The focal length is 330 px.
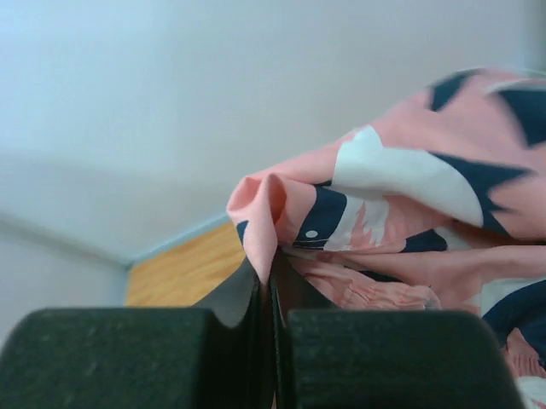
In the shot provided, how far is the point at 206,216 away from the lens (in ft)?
2.902

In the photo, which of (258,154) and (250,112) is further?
(258,154)

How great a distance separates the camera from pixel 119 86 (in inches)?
21.71

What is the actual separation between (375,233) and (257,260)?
0.238 ft

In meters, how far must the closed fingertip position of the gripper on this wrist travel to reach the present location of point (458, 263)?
0.097

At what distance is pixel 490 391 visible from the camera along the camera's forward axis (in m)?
0.028

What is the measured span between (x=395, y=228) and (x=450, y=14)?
1.730ft

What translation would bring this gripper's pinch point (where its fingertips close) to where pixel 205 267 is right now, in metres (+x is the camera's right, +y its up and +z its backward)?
(-0.159, -0.140, -0.677)

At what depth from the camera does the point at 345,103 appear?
637 mm

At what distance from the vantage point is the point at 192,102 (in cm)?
59.5

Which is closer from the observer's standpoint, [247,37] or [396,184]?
[396,184]

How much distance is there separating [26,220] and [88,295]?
12.29 inches

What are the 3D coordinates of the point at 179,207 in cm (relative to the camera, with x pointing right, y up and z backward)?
(-22.8, -1.1, -84.0)

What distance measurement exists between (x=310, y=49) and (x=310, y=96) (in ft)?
0.304

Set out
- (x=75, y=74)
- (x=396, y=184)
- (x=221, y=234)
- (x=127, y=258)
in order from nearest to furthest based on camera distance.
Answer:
(x=396, y=184) → (x=75, y=74) → (x=221, y=234) → (x=127, y=258)

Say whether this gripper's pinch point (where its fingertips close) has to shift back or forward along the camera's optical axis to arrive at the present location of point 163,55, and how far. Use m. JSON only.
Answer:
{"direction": "forward", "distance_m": 0.369}

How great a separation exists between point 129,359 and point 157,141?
0.674 m

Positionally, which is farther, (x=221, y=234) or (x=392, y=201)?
(x=221, y=234)

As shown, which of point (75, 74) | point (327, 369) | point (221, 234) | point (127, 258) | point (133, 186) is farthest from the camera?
point (127, 258)

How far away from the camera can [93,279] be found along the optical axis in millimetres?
1035

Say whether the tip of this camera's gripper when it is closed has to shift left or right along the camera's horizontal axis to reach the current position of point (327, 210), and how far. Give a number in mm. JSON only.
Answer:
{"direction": "right", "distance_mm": 26}

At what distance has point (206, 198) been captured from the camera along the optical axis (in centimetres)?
82.3

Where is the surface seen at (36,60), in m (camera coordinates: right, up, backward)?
(-0.357, 0.218, -0.500)

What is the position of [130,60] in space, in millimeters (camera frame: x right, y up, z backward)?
(-218, 226, -517)

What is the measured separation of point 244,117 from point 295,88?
0.367 ft

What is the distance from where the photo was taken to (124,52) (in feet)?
1.660

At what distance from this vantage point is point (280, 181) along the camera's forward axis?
13.0 centimetres
